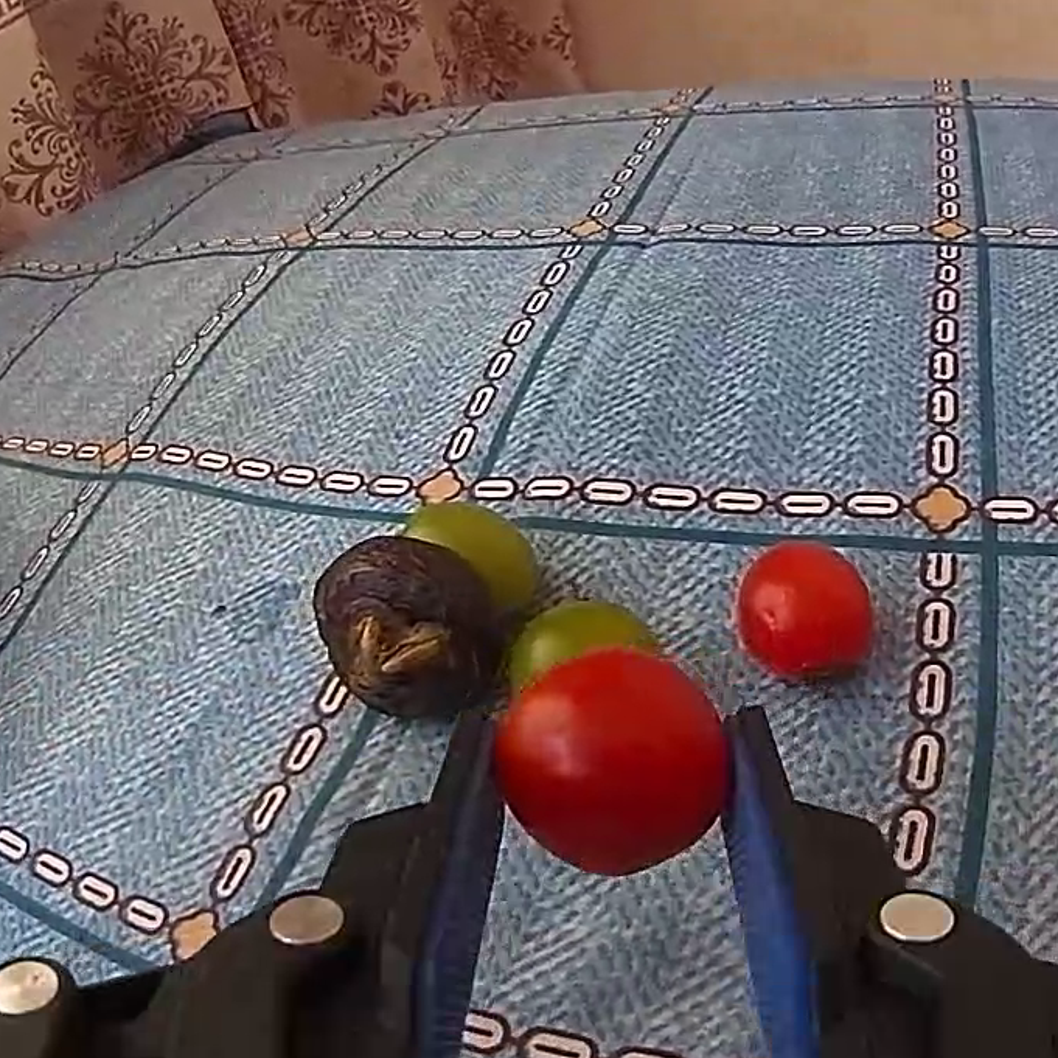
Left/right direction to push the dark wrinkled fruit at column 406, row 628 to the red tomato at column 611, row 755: right.
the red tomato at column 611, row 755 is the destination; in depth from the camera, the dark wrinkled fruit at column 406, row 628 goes closer
